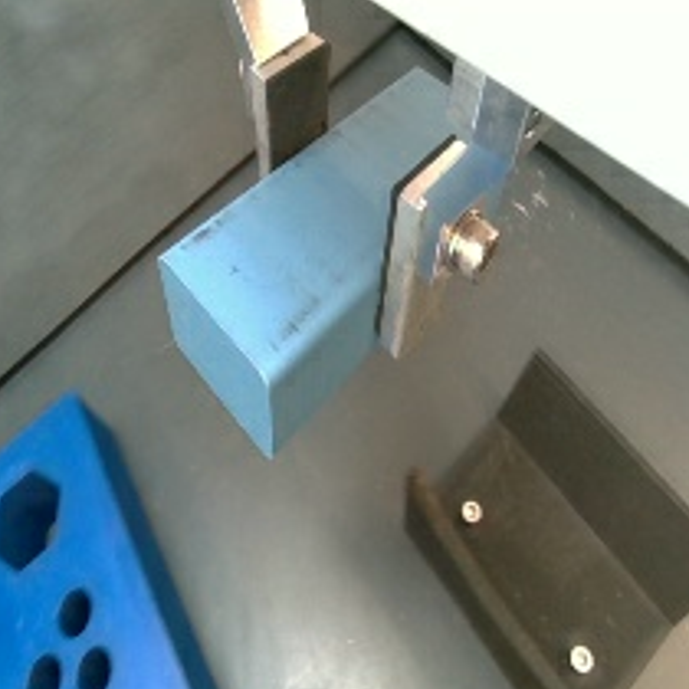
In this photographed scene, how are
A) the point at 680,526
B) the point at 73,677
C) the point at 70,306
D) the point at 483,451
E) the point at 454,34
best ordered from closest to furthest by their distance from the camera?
the point at 454,34 → the point at 73,677 → the point at 680,526 → the point at 483,451 → the point at 70,306

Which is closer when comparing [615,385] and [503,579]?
[503,579]

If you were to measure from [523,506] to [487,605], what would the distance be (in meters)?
0.076

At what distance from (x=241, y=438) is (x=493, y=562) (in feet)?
0.542

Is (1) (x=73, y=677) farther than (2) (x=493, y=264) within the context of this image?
No

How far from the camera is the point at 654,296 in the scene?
0.349m

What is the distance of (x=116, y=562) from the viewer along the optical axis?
26.1 centimetres

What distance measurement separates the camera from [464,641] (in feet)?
0.922

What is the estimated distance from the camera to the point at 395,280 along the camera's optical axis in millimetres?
126

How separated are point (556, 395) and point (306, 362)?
8.53 inches

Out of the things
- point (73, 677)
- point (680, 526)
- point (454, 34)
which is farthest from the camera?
point (680, 526)

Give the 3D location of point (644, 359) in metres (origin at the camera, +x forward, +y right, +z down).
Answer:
(0.333, 0.188, 0.007)

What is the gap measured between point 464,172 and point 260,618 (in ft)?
0.795

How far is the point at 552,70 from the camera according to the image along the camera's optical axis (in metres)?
0.071

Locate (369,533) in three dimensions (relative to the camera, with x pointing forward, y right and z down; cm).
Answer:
(30.7, 1.4, 8.5)

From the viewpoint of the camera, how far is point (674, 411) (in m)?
0.319

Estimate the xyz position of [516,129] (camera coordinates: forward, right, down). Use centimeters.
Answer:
(10.3, 3.3, -3.1)

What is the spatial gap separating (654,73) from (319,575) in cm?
27.3

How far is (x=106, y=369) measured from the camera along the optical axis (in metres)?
0.365

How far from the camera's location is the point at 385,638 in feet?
0.934

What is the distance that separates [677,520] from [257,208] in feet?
0.806

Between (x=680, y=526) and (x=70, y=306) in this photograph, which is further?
(x=70, y=306)

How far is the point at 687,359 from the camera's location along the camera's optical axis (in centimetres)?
33.0
